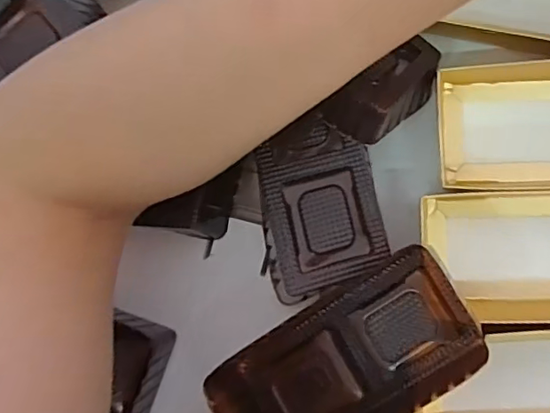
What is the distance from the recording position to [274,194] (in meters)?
0.256

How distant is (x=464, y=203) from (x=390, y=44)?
3.87 inches

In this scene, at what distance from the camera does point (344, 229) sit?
0.255m

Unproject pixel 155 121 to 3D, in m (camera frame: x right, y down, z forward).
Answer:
(-0.040, -0.033, 0.213)

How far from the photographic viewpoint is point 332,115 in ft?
0.823

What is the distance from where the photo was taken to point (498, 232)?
25.8cm

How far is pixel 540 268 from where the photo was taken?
9.99 inches

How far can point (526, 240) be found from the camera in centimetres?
25.5

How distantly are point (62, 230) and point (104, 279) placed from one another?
0.086ft

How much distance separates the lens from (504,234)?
25.8 cm

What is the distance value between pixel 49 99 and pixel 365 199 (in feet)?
0.422

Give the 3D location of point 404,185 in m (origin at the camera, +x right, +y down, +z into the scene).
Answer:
(0.068, -0.011, 0.274)

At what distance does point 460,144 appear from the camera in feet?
0.858

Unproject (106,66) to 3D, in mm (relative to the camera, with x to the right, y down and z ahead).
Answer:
(-55, -50, 203)

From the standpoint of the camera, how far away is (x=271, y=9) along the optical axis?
183 millimetres

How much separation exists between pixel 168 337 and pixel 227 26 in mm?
159
